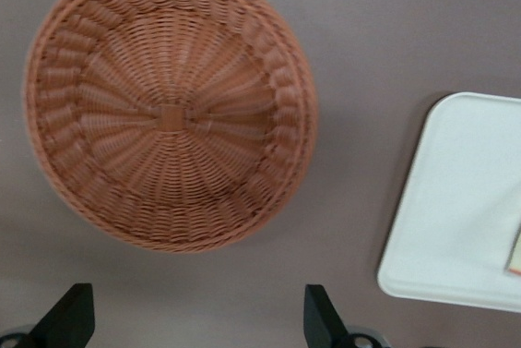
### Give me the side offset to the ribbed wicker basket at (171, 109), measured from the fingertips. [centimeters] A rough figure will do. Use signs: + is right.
-5

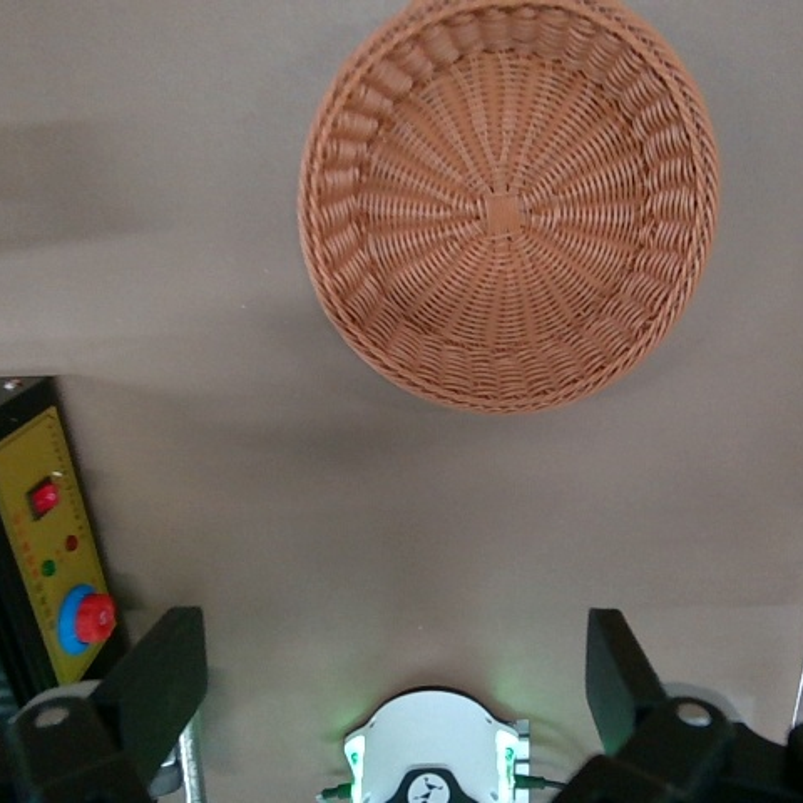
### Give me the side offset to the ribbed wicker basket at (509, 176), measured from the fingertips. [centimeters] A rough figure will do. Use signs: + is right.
+6

